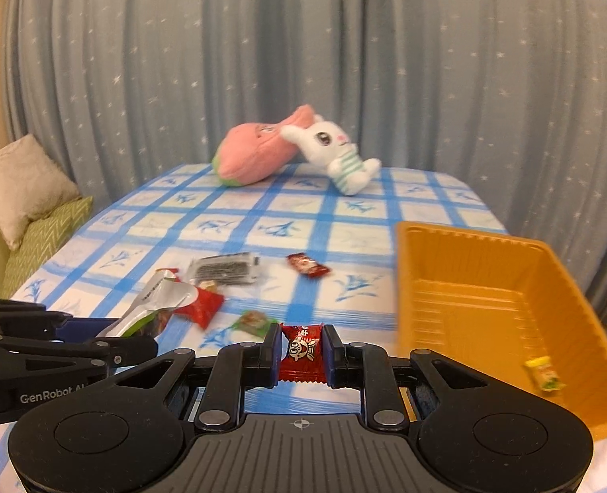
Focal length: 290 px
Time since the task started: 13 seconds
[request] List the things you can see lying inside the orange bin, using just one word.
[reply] Candy
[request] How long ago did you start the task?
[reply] 13 seconds
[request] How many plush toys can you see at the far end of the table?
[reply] Two
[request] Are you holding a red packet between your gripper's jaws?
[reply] Yes
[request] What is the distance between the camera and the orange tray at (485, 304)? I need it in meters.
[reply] about 0.30 metres
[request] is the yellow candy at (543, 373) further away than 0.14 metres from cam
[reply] yes
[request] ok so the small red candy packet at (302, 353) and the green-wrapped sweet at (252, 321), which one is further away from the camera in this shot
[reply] the green-wrapped sweet
